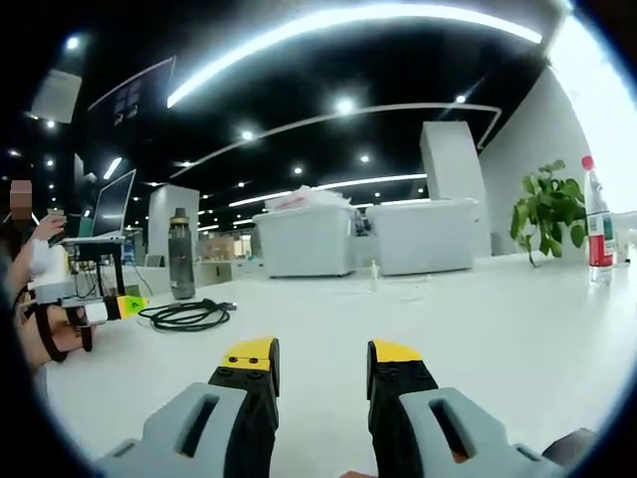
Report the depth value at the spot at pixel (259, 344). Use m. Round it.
0.09 metres

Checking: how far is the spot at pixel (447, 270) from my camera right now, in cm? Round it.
64 centimetres

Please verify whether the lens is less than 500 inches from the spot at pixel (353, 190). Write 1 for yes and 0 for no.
1

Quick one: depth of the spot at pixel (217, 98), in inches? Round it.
86 inches

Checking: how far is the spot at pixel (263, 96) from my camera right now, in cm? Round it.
236 centimetres

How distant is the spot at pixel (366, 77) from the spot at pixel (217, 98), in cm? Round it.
208 centimetres

